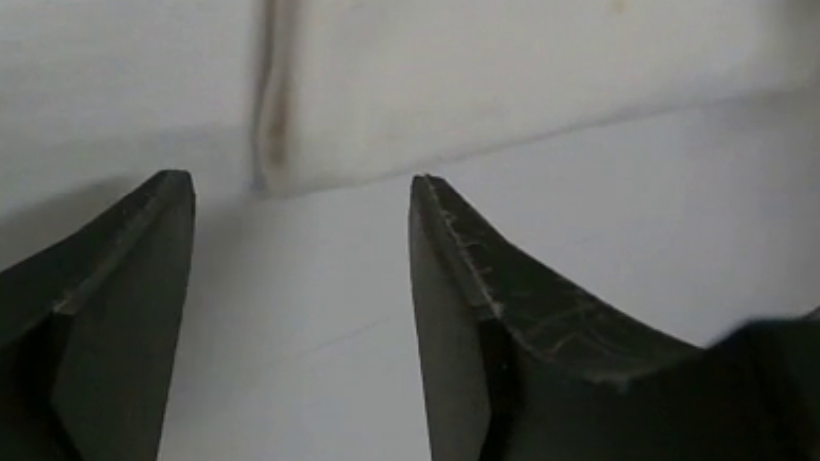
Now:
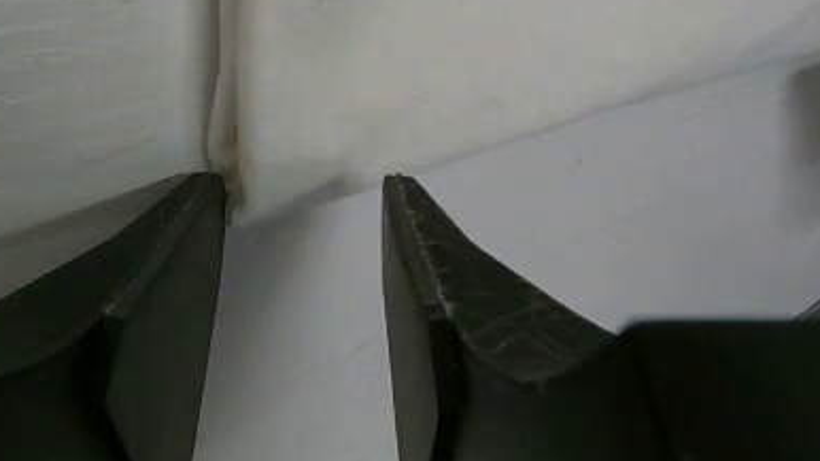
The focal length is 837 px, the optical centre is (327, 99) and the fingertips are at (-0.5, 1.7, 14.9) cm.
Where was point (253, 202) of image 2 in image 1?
[292, 185]
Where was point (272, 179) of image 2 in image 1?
[311, 164]
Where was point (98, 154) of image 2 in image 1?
[163, 142]
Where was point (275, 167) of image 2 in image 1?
[315, 153]
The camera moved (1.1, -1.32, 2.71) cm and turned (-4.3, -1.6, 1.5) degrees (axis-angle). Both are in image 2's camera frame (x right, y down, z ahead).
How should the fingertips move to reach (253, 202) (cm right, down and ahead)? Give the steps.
In image 1: (292, 185)
Lens distortion: small
Corrected for the turn = (292, 185) rotated by (4.3, 1.6, -1.5) degrees = (317, 122)
Disparity in y = 122 - 202 = -80 px
Pixels from centre = 122 - 99 = 23 px
Depth = (focal length * move down - pixels from centre * move ahead) / disparity = (837 * (-1.32) - 23 * 2.71) / (-80) = (-1104.84 - 62.33) / (-80) = -1167.17 / (-80) = 14.6 cm
Right of the camera = (x - centre x) * depth / focal length = (253 - 327) * 14.6 / 837 = -1.3 cm
Down from the camera = (y - centre y) * depth / focal length = (202 - 99) * 14.6 / 837 = 1.8 cm
Offset = (right, down, depth) - fingertips = (-1.3, 1.8, 14.6) - (-0.5, 1.7, 14.9) = (-0.8, 0.1, -0.3) cm
Between the fingers? yes
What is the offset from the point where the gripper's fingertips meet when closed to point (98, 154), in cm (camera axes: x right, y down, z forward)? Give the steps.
In image 1: (163, 142)
Lens distortion: small
Corrected for the turn = (163, 142) rotated by (4.3, 1.6, -1.5) degrees = (188, 83)
Disparity in x = 188 - 98 = 90 px
Pixels from centre = 188 - 327 = -139 px
Depth = (focal length * move right - pixels from centre * move ahead) / disparity = (837 * 1.1 - (-139) * 2.71) / 90 = (920.7 - (-376.69)) / 90 = 1297.39 / 90 = 14.4 cm
Right of the camera = (x - centre x) * depth / focal length = (98 - 327) * 14.4 / 837 = -3.9 cm
Down from the camera = (y - centre y) * depth / focal length = (154 - 99) * 14.4 / 837 = 0.9 cm
Offset = (right, down, depth) - fingertips = (-3.9, 0.9, 14.4) - (-0.5, 1.7, 14.9) = (-3.4, -0.8, -0.5) cm
Between the fingers? maybe
